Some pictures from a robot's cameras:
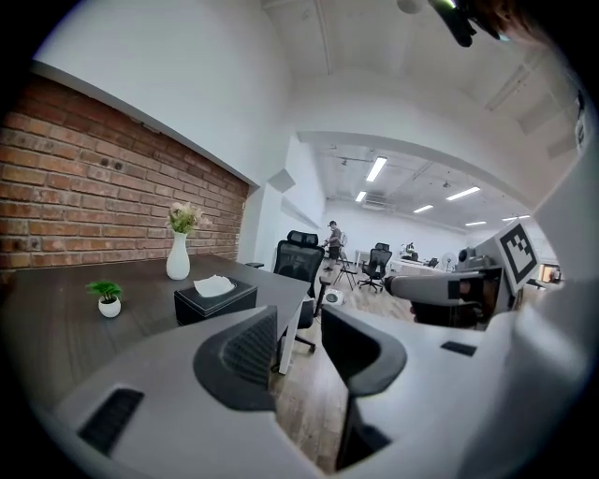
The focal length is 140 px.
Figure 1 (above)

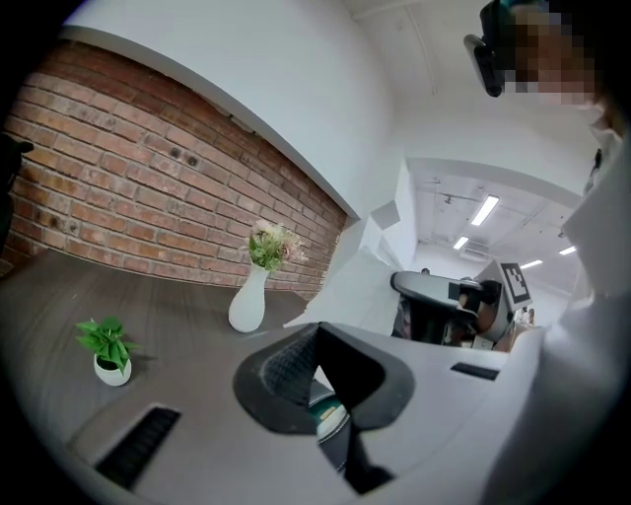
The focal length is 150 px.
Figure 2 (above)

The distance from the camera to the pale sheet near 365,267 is 0.18 metres.
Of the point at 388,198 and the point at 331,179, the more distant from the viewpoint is the point at 388,198.
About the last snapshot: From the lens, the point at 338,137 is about 0.71 metres away.
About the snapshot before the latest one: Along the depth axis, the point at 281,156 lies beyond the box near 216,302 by 0.97 metres.
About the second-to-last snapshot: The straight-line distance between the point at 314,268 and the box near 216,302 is 1.20 metres.
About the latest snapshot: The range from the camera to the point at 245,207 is 0.61 metres.
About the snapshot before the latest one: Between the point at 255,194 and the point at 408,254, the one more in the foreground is the point at 255,194.
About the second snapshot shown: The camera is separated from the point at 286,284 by 0.91 metres.
